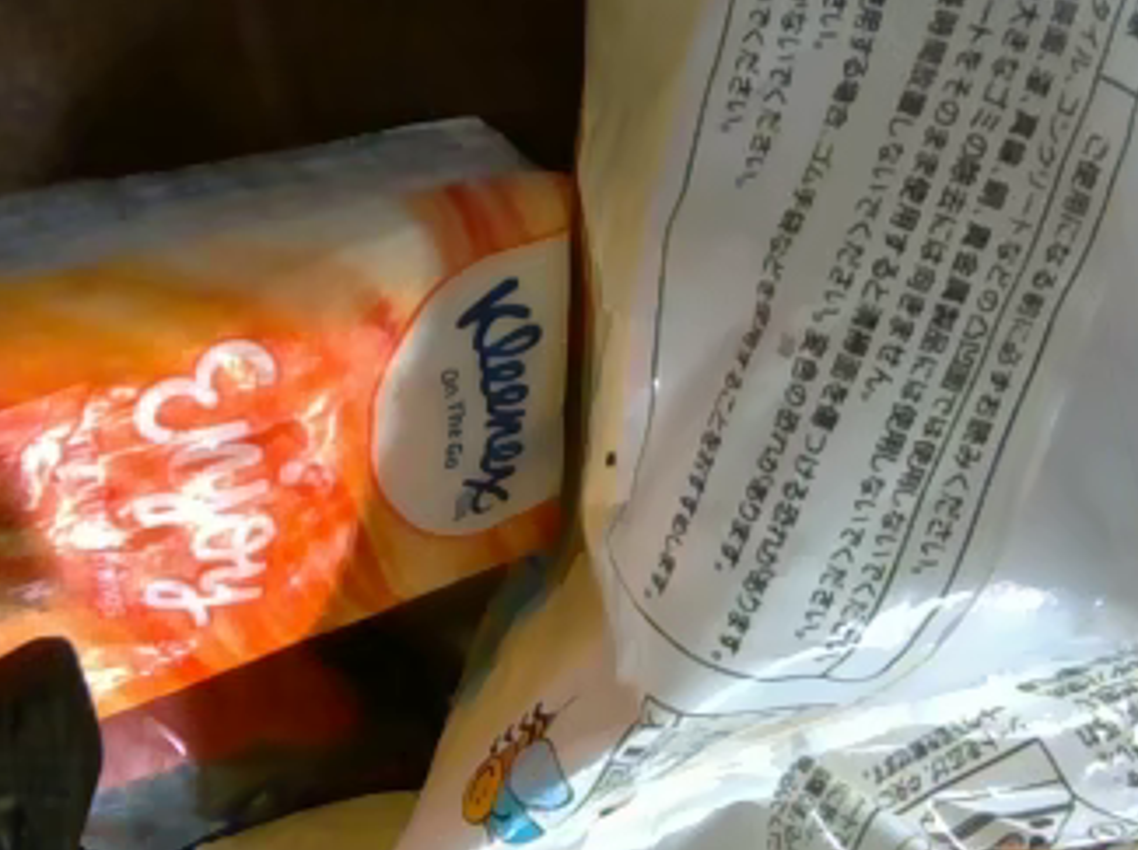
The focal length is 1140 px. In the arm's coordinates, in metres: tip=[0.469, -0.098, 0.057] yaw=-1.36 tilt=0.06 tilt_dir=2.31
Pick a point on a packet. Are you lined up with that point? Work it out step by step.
Packet: at (155, 407)
Where the gripper would land: (650, 682)
Error right in the image ≈ -0.045 m
Error up in the image ≈ 0.018 m
Image right, in the arm's axes = (cos(yaw), sin(yaw)) = (cos(-1.36), sin(-1.36)) = (0.209, -0.978)
Image up, in the arm's axes = (-sin(yaw), cos(yaw)) = (0.978, 0.209)
Move = error right × image right + error up × image up = -0.045 × (0.209, -0.978) + 0.018 × (0.978, 0.209) = (0.008, 0.048) m
Goal = tip + move = (0.469, -0.098) + (0.008, 0.048) = (0.477, -0.050) m
Length of the move = √(0.008² + 0.048²) = 0.049 m
Lined up (within 0.02 m)? 0.049 ≥ 0.02, so no
